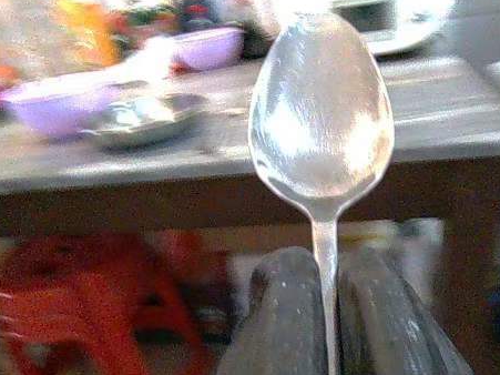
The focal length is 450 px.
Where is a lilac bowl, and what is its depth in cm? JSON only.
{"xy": [208, 48], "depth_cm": 87.7}
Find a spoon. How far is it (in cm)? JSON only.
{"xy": [322, 131], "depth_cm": 11.9}
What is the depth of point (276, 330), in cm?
6.7
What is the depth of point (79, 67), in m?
1.041
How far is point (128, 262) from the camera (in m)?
0.882
